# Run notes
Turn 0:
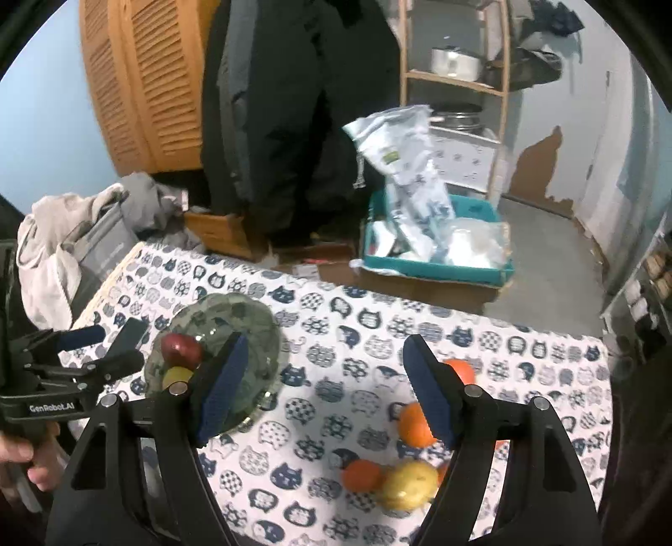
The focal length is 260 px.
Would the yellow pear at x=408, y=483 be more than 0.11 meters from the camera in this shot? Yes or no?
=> yes
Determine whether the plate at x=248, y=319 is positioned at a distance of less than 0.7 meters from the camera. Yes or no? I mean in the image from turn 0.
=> yes
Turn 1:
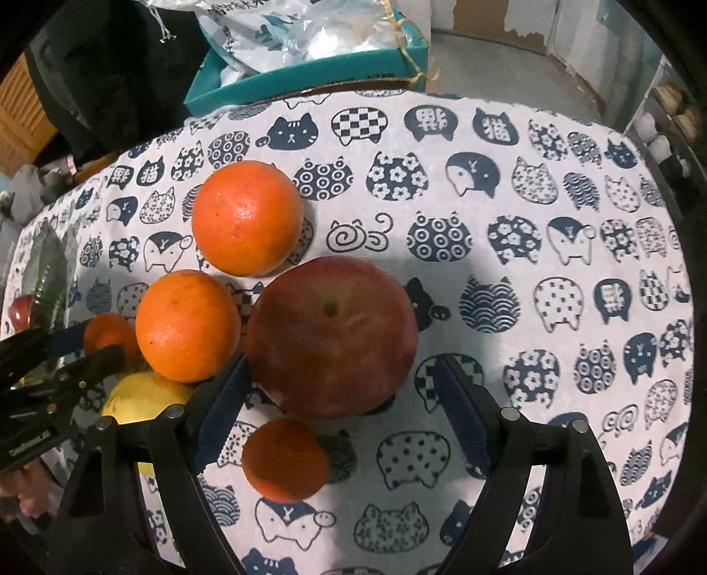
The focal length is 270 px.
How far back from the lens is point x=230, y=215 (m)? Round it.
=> about 0.12 meters
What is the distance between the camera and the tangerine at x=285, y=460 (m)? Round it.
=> about 0.10 meters
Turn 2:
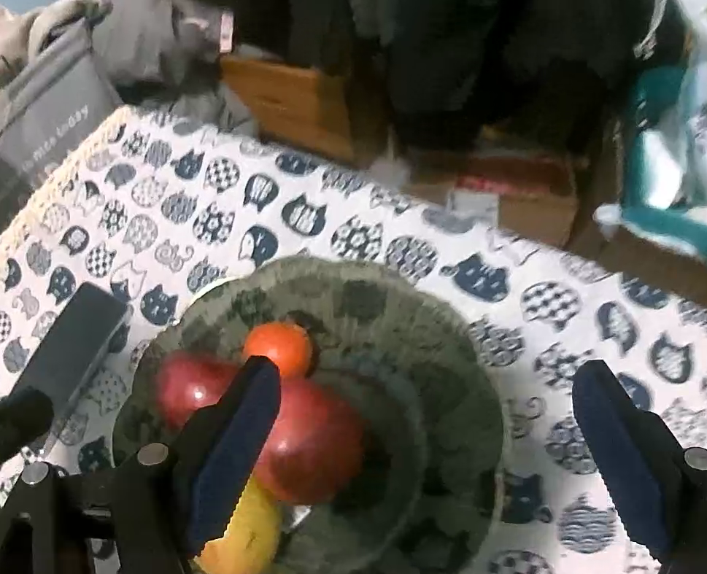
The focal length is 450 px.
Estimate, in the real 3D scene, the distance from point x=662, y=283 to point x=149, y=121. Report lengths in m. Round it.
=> about 0.62 meters
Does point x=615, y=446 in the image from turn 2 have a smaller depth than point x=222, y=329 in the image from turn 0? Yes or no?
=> yes
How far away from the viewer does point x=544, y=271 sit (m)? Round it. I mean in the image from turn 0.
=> about 0.91 meters
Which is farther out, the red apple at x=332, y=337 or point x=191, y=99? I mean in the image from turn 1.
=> point x=191, y=99
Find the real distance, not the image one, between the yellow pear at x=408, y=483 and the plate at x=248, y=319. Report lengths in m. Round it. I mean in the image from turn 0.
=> about 0.35 meters
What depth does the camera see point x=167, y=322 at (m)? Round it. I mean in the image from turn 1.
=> about 0.11 meters
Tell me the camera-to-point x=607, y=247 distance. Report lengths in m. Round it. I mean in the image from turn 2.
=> about 0.42 meters
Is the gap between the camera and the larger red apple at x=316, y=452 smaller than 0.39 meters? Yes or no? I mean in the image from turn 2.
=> yes
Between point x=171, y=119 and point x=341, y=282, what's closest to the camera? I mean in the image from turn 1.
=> point x=341, y=282
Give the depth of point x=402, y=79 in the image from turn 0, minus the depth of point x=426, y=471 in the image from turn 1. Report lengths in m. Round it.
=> 0.41 meters
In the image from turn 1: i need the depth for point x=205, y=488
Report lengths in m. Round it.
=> about 0.13 meters
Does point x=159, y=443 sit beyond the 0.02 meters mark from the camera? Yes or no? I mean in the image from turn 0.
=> yes
